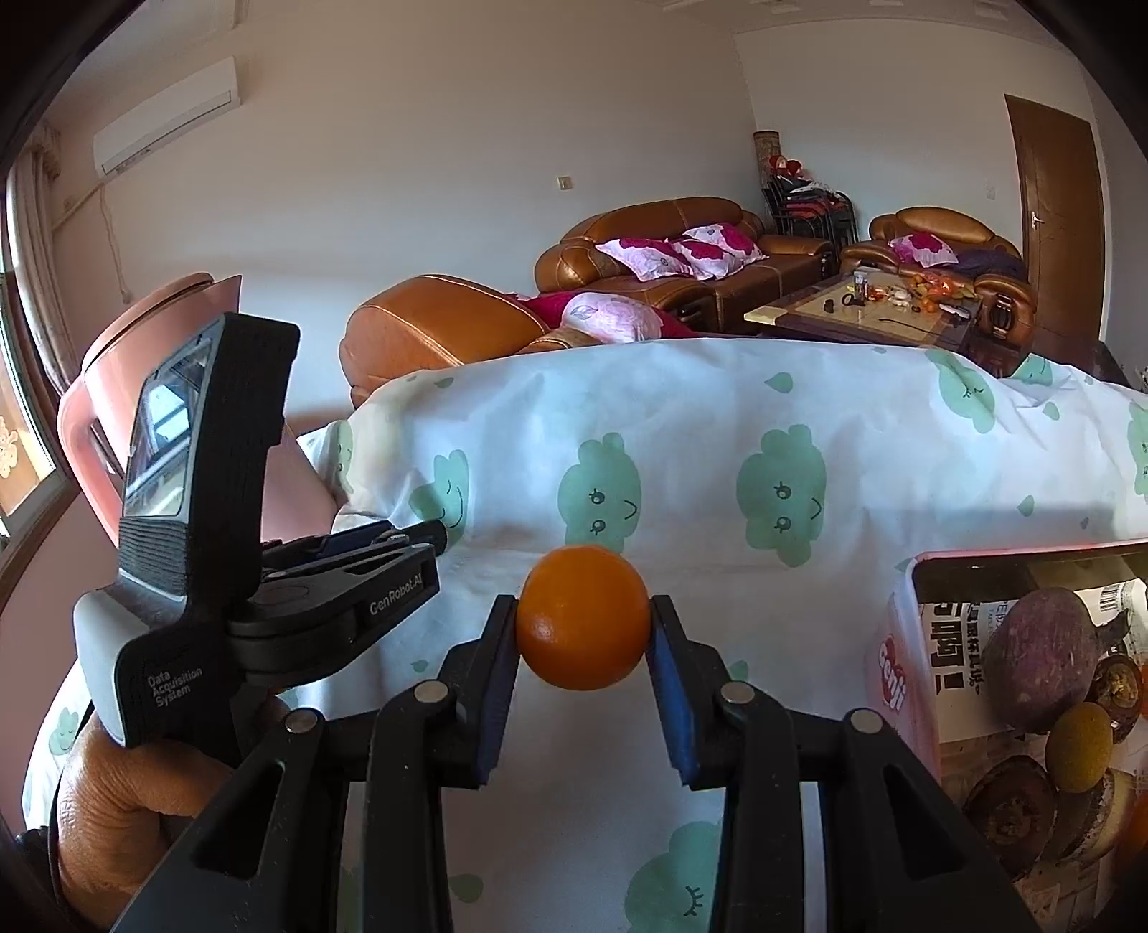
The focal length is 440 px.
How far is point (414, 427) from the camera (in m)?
0.268
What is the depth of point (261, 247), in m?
1.425
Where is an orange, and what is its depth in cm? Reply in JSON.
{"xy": [583, 603], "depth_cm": 10.4}
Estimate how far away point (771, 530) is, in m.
0.189
